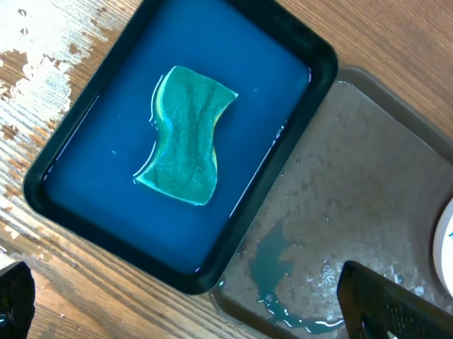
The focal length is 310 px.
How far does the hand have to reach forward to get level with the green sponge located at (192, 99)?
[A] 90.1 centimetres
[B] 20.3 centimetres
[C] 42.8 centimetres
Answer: B
